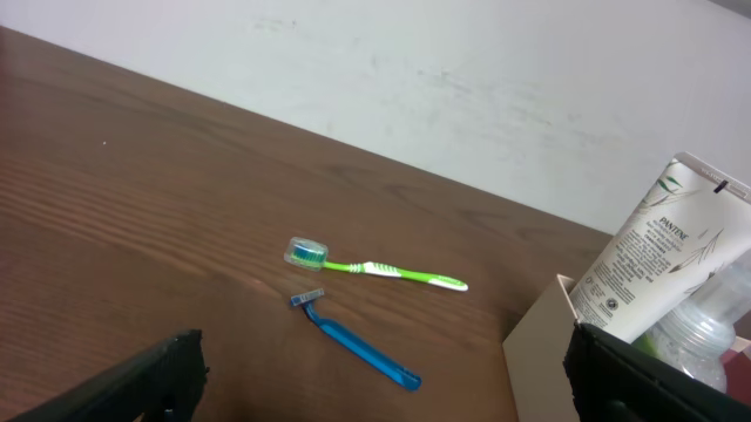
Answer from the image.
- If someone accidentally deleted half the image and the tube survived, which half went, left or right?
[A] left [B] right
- [A]
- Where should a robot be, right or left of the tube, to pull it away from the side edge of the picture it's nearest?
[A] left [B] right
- [A]
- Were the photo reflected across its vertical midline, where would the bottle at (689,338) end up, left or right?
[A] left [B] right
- [A]
